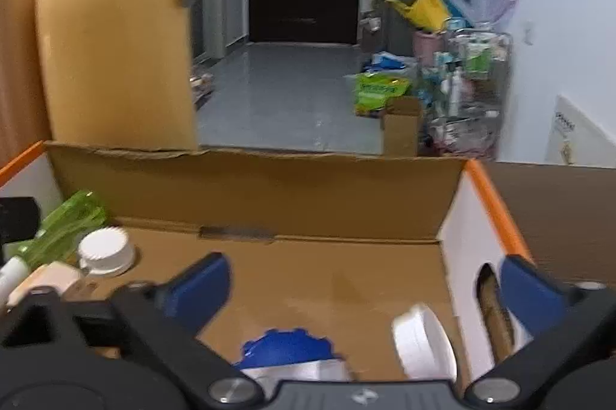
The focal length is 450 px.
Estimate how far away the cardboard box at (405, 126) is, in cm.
205.5
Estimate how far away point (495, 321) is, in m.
0.206
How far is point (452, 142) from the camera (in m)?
2.002
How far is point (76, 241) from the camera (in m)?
0.261
